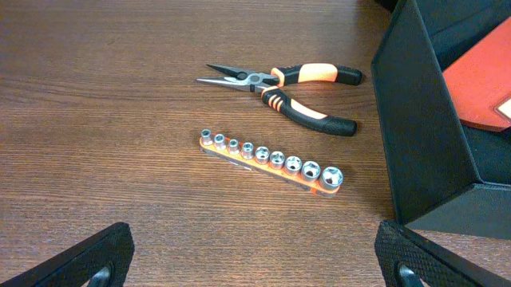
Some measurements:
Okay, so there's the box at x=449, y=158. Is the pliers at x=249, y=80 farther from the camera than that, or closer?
farther

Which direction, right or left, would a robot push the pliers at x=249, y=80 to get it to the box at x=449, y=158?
right

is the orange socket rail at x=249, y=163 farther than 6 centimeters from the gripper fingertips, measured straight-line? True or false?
true

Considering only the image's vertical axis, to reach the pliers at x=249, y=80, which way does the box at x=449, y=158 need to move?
up

